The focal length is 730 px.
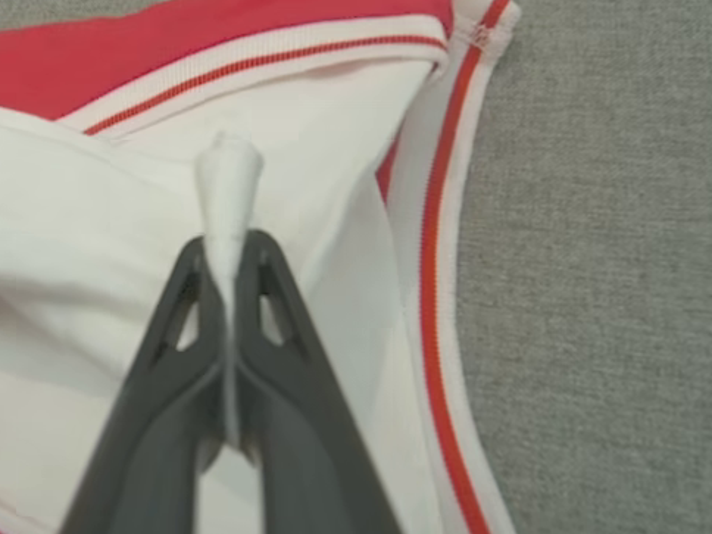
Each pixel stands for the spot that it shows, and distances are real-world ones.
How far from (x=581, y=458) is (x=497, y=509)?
0.019 metres

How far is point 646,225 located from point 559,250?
0.019 m

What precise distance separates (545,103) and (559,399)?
7.0cm

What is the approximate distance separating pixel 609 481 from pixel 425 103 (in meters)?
0.089

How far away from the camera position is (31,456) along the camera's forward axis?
15.1 centimetres

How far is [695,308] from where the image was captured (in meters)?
0.162

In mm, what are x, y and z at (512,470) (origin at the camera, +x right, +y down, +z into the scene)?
(29, 39, 153)

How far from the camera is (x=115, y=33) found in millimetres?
188

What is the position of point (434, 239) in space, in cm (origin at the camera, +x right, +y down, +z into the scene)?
(1.7, -0.6, 16.9)

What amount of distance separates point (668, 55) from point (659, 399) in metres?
0.083

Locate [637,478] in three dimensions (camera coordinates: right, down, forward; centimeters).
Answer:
(5.1, 3.9, 15.1)

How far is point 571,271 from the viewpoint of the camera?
16.6 cm

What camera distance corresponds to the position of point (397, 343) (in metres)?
0.158

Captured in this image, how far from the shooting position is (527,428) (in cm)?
15.5

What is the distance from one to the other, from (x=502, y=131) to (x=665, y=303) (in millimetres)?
51

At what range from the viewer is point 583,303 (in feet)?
0.536

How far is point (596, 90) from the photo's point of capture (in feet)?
0.601

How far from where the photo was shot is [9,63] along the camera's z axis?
0.633 feet
